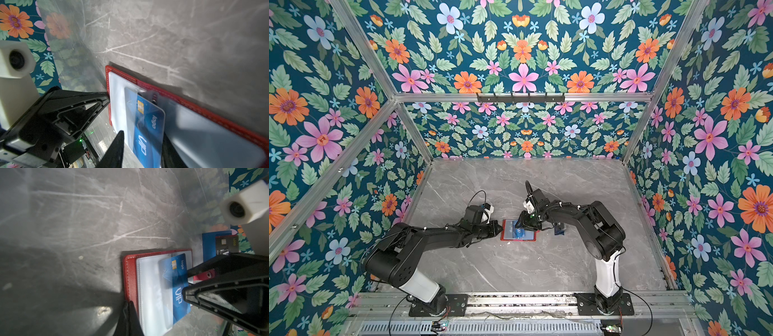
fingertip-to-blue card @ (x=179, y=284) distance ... 0.084 m
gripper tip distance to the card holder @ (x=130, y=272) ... 0.030 m
